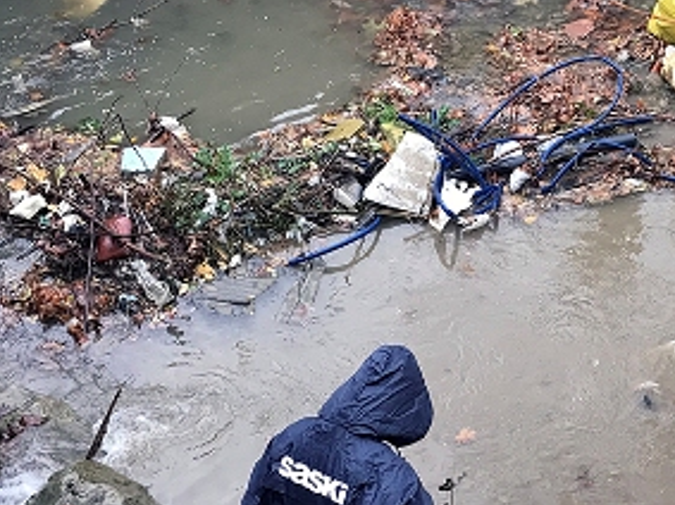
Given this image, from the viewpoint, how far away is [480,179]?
789 cm

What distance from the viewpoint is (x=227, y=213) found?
307 inches

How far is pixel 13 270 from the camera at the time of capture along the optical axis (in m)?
7.78

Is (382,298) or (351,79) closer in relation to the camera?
(382,298)

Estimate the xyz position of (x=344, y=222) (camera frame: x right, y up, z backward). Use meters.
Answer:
(0.06, 0.21, -7.86)

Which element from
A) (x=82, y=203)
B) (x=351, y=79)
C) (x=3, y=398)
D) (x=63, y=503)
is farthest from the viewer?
(x=351, y=79)

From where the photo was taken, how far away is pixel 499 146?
8174 millimetres

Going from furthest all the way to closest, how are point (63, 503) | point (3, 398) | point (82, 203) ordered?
point (82, 203) > point (3, 398) > point (63, 503)

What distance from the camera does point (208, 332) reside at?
7100 millimetres

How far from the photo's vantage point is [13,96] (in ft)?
31.5

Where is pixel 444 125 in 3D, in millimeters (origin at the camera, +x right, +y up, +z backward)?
(816, 960, -8403)

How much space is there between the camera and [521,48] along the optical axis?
31.0 ft

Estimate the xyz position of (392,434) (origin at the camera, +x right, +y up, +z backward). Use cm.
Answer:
(18, -59, -356)

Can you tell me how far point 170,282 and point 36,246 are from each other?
1104mm

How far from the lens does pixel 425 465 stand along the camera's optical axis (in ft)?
19.5

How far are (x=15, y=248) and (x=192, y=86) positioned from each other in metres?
2.33

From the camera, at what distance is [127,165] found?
841 centimetres

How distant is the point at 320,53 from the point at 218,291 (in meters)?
3.21

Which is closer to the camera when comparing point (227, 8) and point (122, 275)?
point (122, 275)

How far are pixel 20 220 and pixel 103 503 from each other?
10.3ft

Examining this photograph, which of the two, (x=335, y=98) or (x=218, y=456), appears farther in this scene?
(x=335, y=98)

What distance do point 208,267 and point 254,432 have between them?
1.56m

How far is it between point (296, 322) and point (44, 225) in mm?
2087
